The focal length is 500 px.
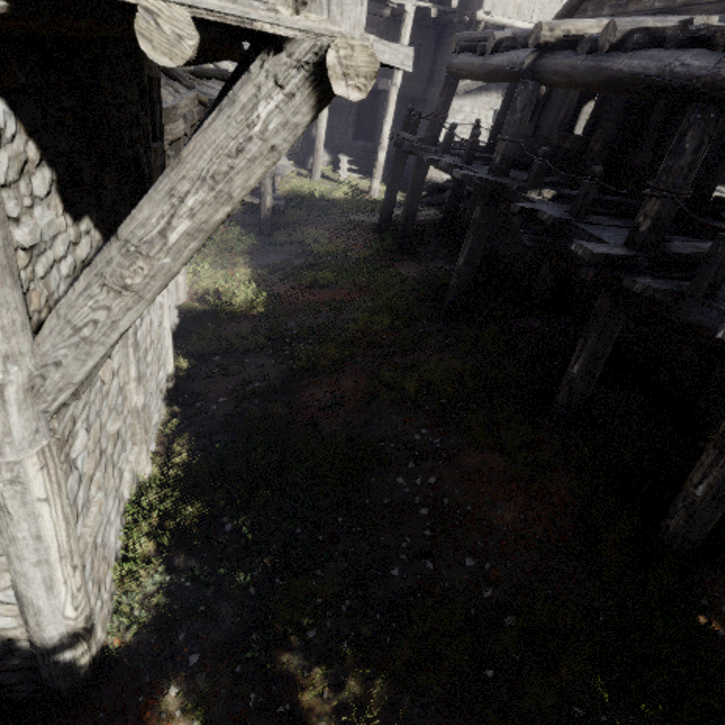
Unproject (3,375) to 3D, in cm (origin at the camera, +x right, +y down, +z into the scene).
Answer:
(-239, 9, 338)

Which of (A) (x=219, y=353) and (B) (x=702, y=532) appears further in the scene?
(A) (x=219, y=353)

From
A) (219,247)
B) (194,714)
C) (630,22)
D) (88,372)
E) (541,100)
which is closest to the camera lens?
(88,372)

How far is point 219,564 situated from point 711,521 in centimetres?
562

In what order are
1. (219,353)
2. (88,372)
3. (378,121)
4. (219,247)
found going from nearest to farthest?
1. (88,372)
2. (219,353)
3. (219,247)
4. (378,121)

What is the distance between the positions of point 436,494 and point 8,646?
15.4ft

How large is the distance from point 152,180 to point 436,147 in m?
7.98

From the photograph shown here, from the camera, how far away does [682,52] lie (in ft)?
20.3

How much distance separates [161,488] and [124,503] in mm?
931

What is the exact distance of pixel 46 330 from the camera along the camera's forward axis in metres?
3.46

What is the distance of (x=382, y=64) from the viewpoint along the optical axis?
123 inches

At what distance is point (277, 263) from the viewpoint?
1515cm

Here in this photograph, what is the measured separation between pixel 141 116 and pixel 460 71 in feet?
28.5

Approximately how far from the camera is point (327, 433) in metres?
7.58

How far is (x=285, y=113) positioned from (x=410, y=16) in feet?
67.3

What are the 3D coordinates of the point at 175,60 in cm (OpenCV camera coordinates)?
(-101, -164, 270)

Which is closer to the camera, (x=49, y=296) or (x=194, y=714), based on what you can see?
(x=49, y=296)

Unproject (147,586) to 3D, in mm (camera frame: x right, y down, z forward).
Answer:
(-2517, 2630, 5972)

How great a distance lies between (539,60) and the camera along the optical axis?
8.95m

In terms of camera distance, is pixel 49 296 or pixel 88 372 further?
pixel 49 296

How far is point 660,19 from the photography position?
23.9 feet

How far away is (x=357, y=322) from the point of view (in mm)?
11107

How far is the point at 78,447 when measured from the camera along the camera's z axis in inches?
184
